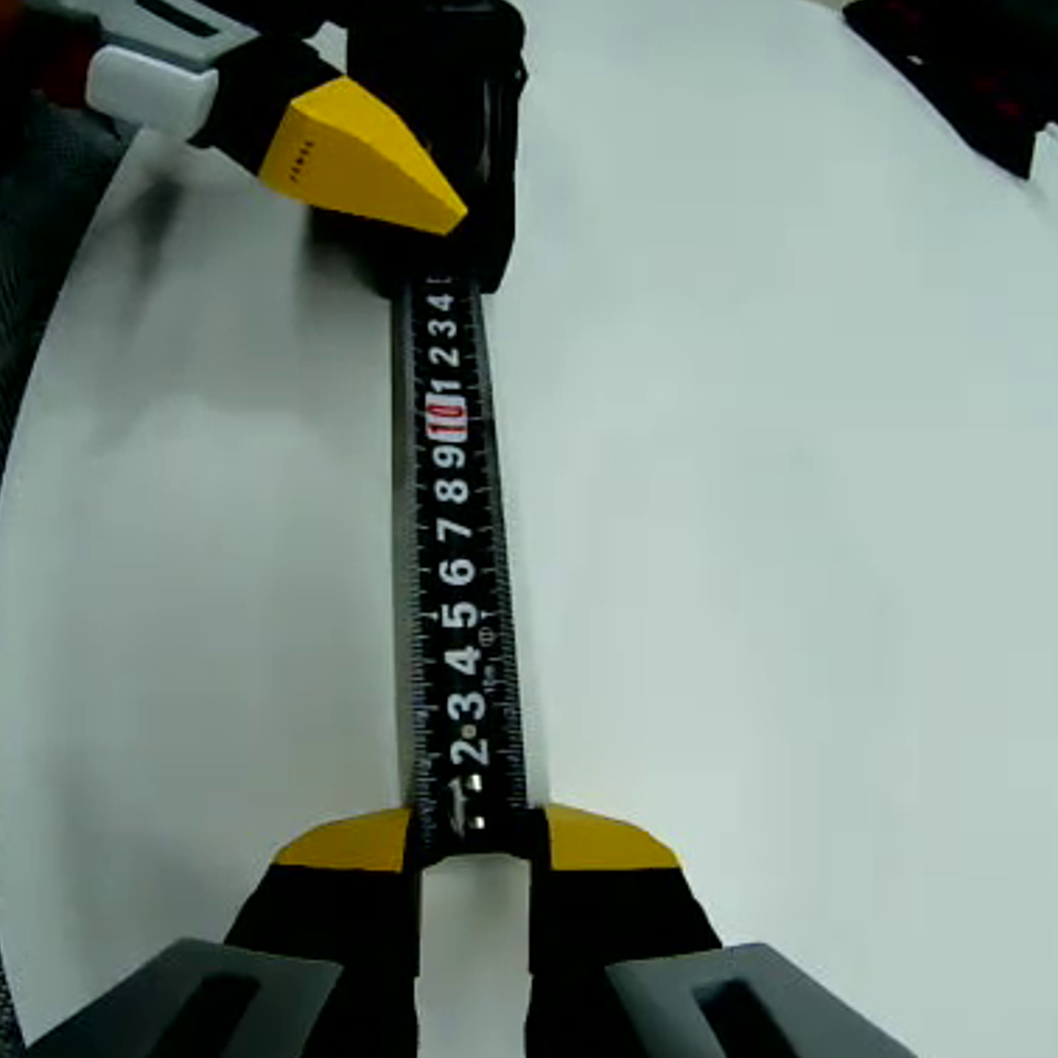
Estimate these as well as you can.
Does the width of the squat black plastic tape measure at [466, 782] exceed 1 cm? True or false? true
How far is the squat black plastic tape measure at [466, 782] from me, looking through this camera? 10.8 cm
